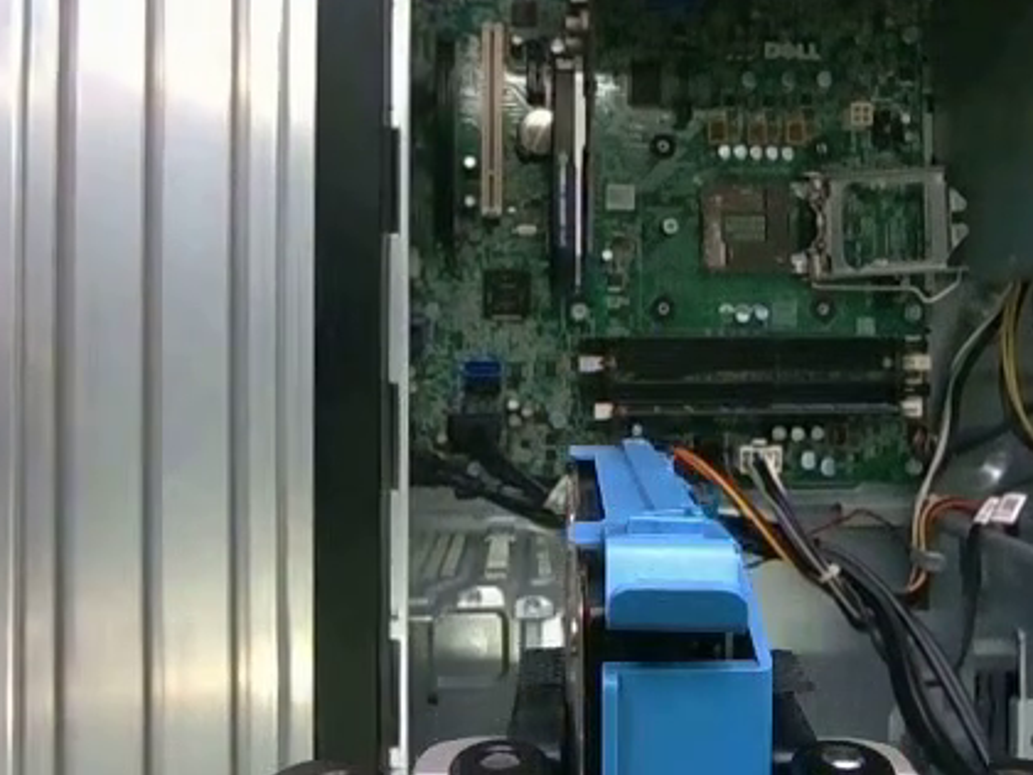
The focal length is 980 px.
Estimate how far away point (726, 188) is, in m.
0.45
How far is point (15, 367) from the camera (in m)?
0.45
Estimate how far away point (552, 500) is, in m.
0.38
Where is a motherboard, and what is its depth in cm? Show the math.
Location: (684, 232)
Edge pixels: (673, 439), (688, 6)
Apparent size = √((688 - 673)² + (439 - 6)²) = 433 px
Real size ≈ 20.1 cm
Distance from the camera = focal length × real size / apparent size = 980 × 20.1 / 433 = 45.5 cm
